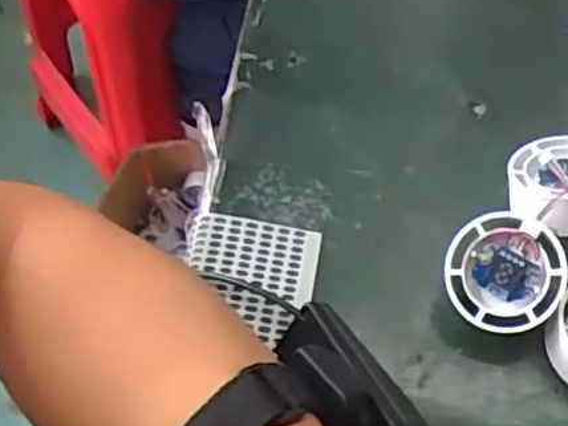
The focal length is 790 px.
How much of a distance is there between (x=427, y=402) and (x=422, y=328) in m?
0.036

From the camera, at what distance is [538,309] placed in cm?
34.1

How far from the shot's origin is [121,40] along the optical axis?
1.028 meters

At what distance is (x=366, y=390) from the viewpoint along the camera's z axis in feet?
0.993

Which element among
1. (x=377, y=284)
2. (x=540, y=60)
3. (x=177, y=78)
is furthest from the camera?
(x=177, y=78)

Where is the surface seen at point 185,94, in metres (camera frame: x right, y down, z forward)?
(-0.128, -0.155, 1.072)

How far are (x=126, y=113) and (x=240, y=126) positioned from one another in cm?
70.5

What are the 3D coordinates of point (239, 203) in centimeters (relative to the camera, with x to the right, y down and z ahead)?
(-2.2, -0.5, 40.4)

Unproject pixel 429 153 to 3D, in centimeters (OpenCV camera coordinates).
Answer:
(7.8, -3.2, 42.1)

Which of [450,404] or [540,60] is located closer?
[450,404]

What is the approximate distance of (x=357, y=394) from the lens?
302 mm

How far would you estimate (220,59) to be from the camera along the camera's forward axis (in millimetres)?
974

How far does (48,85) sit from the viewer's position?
1231 millimetres

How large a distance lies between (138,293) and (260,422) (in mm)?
70

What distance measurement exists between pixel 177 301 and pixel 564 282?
0.169 m

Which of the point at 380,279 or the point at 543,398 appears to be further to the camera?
the point at 380,279

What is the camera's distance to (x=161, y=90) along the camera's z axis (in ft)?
3.502

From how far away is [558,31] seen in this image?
465 millimetres

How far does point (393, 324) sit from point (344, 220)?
0.202 feet

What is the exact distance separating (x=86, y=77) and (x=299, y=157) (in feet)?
3.671

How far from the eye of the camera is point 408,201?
1.347 feet

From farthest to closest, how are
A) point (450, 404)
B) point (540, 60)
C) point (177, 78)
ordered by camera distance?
point (177, 78) > point (540, 60) > point (450, 404)
